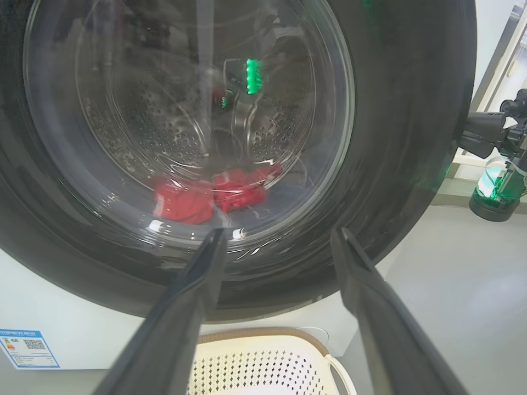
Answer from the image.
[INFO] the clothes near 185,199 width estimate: 7 cm
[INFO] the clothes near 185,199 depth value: 36 cm
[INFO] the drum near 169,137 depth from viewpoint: 34 cm
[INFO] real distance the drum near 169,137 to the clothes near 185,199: 8 cm
